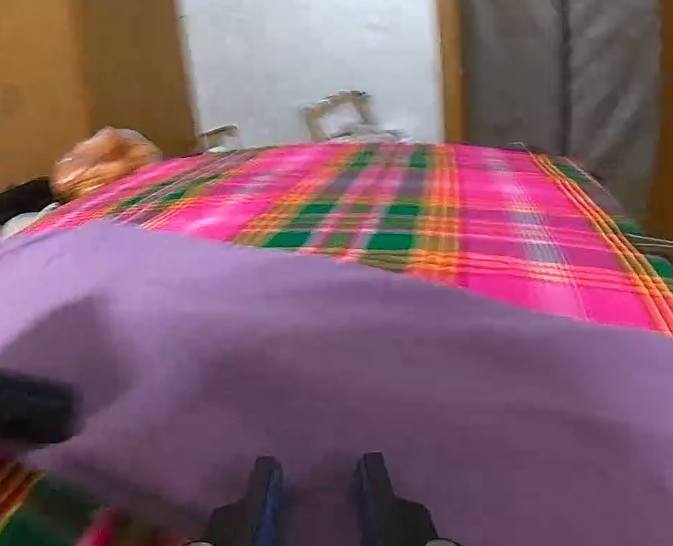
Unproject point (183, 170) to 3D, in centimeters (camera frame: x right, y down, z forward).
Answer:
(-23.1, -16.5, 63.4)

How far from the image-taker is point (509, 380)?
0.13 m

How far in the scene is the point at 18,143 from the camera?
3.988 feet

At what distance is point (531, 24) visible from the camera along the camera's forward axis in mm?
1352

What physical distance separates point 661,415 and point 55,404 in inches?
8.33

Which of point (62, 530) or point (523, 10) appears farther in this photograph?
point (523, 10)

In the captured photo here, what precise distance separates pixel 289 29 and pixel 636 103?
1.32 metres

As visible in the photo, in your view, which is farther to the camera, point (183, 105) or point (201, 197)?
point (183, 105)

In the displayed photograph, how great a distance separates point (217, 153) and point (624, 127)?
152.3 centimetres

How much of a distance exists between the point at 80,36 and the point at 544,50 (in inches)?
62.17

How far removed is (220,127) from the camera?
1.64 m

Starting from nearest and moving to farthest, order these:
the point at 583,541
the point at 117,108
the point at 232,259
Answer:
the point at 583,541
the point at 232,259
the point at 117,108

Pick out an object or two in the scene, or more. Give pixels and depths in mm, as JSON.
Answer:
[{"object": "wooden wardrobe", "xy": [67, 41], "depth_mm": 1004}, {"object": "bed", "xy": [228, 200], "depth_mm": 421}]

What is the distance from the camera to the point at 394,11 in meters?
1.26

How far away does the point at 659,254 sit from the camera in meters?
0.26

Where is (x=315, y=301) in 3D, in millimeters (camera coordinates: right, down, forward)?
(-9, 12, 185)

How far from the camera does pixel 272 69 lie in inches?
58.27

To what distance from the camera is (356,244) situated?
28.3 centimetres
